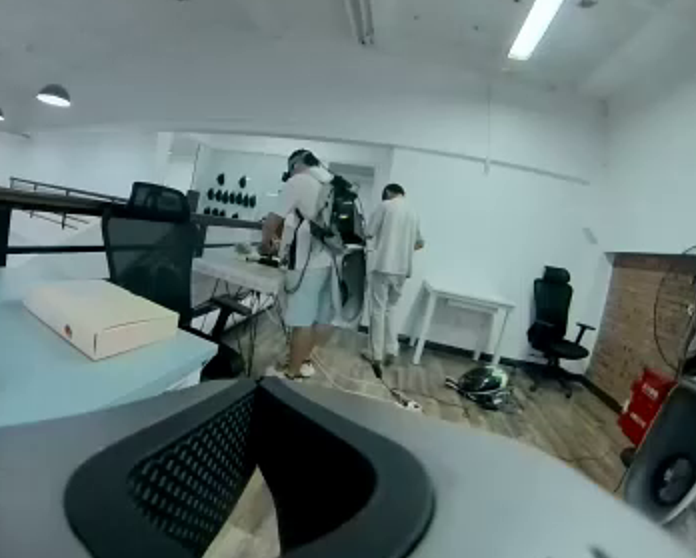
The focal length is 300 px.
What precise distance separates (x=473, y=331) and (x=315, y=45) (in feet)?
12.240

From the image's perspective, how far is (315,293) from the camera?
1765 millimetres

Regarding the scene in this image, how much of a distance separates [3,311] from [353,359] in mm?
2477

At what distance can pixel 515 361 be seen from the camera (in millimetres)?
3262

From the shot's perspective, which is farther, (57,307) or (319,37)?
(319,37)

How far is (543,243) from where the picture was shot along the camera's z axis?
3086 millimetres

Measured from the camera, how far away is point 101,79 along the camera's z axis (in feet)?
10.293

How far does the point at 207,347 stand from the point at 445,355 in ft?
9.876

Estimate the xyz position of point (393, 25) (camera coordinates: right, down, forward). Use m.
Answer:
(0.635, -2.640, 2.627)

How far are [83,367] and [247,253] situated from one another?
70.88 inches

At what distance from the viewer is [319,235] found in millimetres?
1633

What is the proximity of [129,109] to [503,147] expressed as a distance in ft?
16.381

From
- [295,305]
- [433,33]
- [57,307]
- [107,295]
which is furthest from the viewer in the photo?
[433,33]

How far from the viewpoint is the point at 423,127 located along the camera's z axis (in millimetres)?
3053

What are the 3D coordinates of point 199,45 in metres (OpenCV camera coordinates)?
(-1.917, -3.250, 3.070)

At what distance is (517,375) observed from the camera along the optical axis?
3.034m

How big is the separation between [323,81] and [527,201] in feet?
8.547

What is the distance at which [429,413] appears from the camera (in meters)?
2.060

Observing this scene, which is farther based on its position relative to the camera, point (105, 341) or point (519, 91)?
point (519, 91)

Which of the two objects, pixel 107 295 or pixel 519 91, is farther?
pixel 519 91

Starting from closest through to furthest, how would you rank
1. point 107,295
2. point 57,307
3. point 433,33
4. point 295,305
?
point 57,307, point 107,295, point 295,305, point 433,33

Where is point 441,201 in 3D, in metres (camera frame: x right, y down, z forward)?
(0.997, -0.792, 3.172)

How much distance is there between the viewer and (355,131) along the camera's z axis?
123.55 inches
